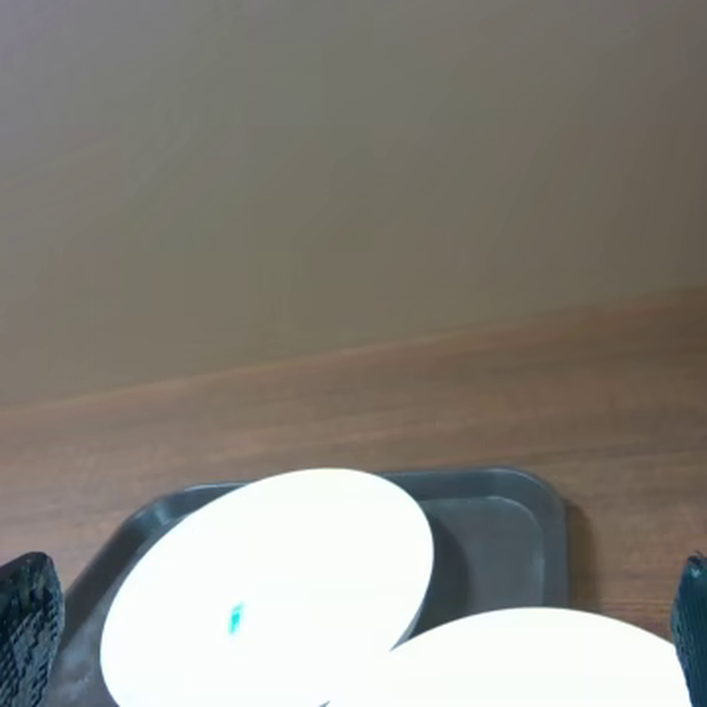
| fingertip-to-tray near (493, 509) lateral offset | Right by 7.3 centimeters |
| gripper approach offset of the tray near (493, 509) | 23.2 centimeters |
